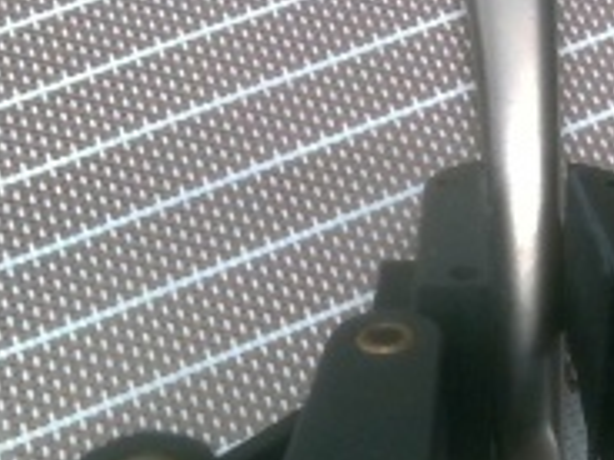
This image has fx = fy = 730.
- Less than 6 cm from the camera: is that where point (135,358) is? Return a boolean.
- false
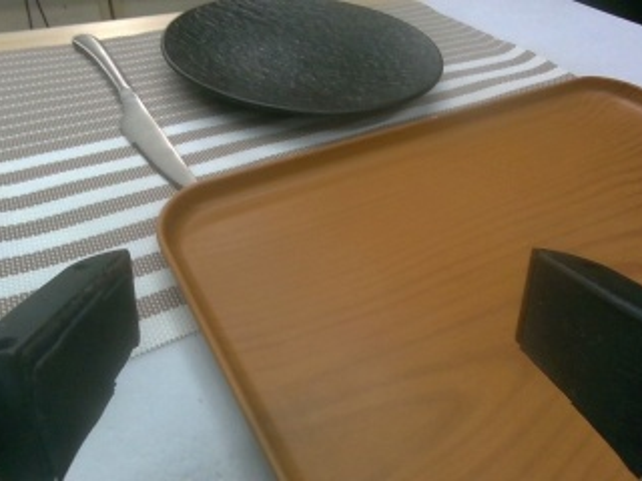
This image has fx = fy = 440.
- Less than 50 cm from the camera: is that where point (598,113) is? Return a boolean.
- true
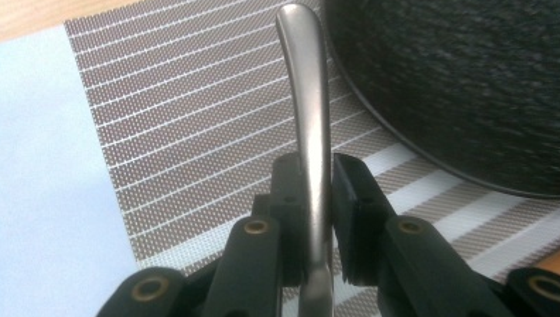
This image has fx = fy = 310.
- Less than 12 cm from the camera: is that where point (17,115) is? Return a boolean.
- false
